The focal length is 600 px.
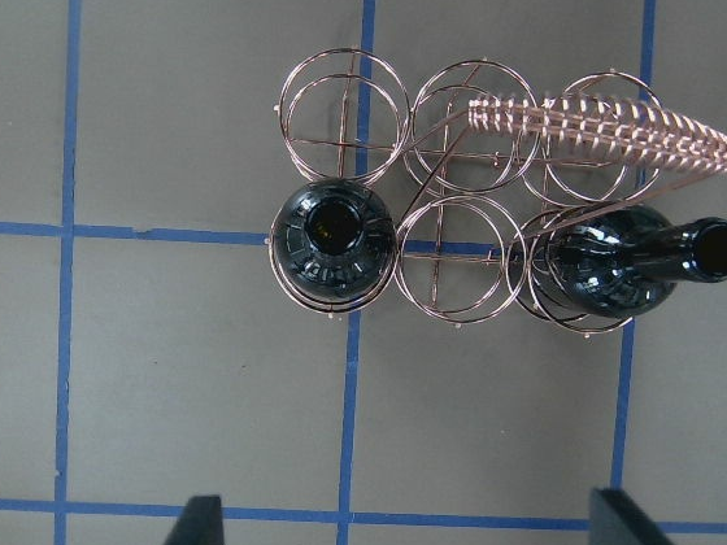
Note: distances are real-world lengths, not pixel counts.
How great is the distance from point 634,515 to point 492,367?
0.398 m

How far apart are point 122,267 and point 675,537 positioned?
543 millimetres

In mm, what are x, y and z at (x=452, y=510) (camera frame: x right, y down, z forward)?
(78, 211, 528)

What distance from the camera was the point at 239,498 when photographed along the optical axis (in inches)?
20.56

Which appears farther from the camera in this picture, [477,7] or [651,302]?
[477,7]

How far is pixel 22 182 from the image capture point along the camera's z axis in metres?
0.502

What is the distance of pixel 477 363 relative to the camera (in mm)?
521

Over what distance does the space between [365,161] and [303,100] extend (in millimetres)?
73

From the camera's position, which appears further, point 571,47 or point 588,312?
point 571,47

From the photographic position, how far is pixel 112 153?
50.3cm

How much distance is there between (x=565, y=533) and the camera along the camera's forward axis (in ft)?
1.744

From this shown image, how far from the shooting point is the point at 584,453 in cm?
52.8

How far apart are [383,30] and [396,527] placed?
1.409ft

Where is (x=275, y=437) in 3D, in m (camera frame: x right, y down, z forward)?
(-0.076, 0.144, 0.520)

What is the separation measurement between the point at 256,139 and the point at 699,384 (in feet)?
1.446

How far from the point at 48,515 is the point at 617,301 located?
49.5 centimetres

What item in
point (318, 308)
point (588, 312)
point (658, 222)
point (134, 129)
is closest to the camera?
point (658, 222)

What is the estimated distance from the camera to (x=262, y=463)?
0.521 meters

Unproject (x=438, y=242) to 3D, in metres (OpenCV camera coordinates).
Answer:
(0.063, -0.026, 0.511)

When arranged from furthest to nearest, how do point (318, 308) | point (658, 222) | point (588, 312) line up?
point (318, 308)
point (588, 312)
point (658, 222)

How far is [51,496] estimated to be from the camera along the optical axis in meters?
0.517

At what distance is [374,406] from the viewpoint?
1.709 feet

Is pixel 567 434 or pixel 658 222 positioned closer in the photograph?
pixel 658 222
